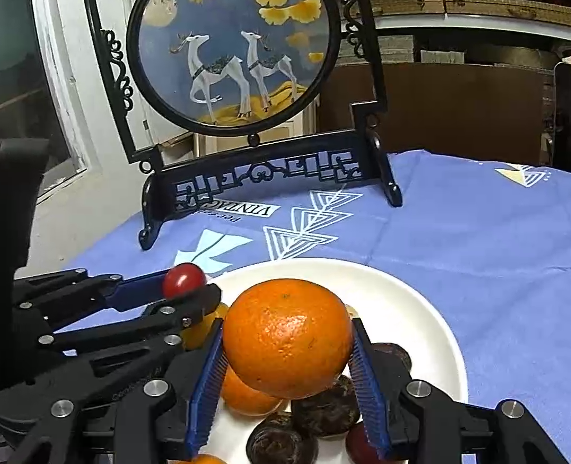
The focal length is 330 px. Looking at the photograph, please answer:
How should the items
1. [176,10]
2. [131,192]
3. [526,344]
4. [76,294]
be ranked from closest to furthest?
[76,294]
[526,344]
[176,10]
[131,192]

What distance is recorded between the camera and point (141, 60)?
399mm

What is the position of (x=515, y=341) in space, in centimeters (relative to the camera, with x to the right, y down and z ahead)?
(18.7, 8.7, 20.6)

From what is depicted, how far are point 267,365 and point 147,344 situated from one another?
55 mm

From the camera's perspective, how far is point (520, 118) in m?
0.801

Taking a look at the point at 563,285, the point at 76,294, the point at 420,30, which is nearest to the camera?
the point at 76,294

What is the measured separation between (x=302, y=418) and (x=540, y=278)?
0.264 metres

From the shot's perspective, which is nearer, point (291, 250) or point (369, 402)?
point (369, 402)

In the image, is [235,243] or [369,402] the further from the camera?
[235,243]

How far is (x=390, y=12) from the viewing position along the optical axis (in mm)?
877

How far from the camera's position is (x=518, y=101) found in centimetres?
78.2

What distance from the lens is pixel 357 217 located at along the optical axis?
42.5 centimetres

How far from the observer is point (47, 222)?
1.057m

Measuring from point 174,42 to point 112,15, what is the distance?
1.117 metres

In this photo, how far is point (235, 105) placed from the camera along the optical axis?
17.29 inches

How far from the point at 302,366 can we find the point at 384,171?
0.397m

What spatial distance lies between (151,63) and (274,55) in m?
0.180

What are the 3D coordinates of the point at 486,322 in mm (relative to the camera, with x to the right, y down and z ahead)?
(171, 75, 233)

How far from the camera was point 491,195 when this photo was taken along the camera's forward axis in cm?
40.1

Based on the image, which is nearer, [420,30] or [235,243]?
[235,243]

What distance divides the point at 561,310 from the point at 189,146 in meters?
1.615

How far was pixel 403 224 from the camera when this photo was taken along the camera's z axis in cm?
38.9

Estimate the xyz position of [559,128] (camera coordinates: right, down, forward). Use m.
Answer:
(0.839, -0.329, 0.705)
